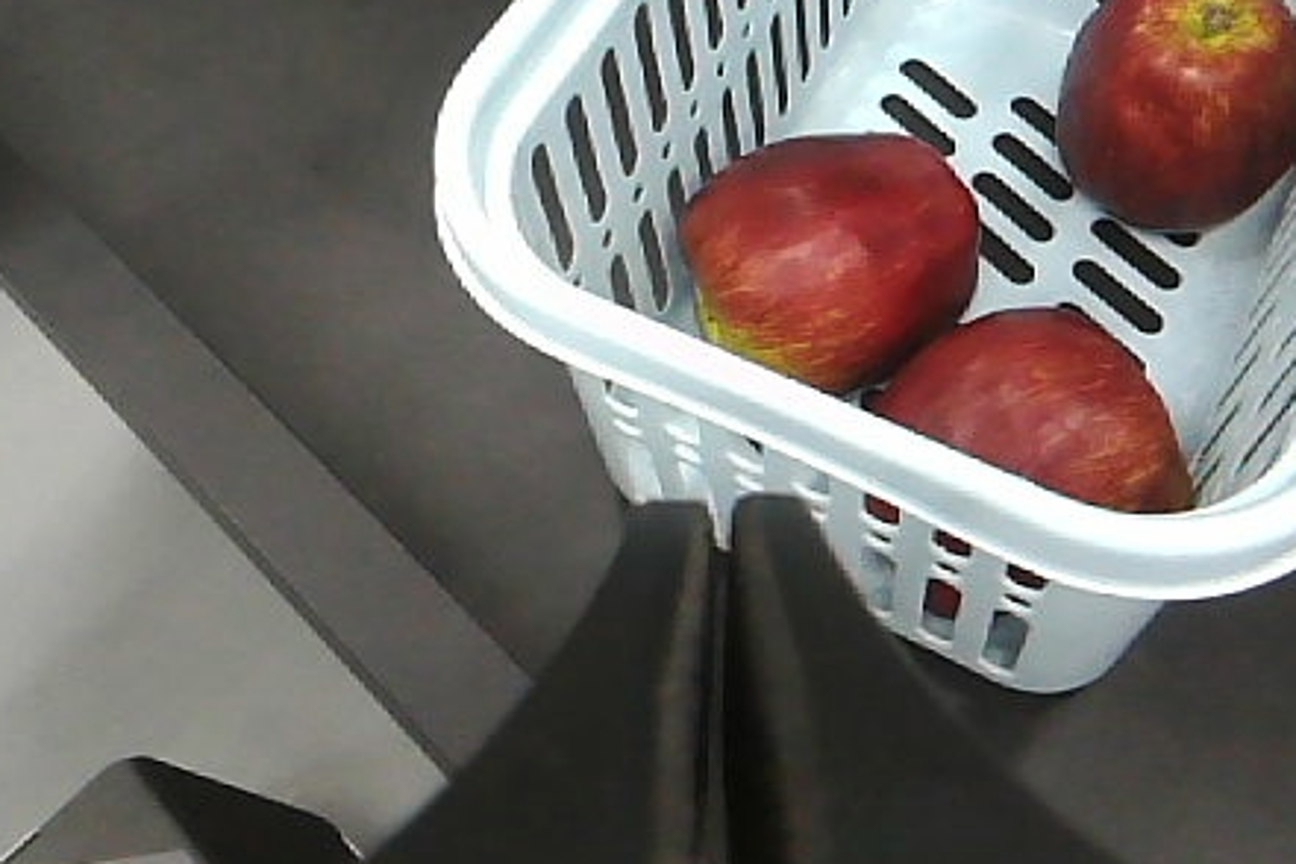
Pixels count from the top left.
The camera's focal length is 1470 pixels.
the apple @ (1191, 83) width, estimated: 7.4 cm
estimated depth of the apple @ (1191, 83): 39.9 cm
